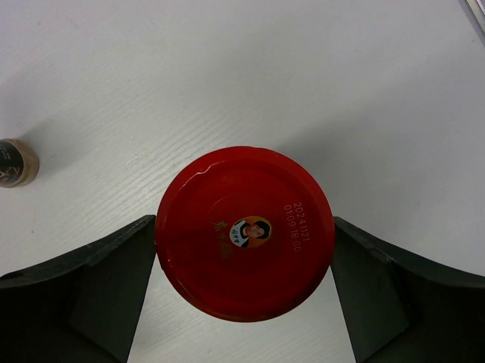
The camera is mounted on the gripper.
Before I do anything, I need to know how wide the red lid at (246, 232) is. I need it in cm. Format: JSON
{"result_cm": 6.5}

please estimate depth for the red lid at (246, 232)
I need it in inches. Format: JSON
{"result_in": 4.3}

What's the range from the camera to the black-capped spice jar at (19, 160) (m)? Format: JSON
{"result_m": 0.228}

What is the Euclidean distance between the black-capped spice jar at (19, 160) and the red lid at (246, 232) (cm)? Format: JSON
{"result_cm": 21.3}

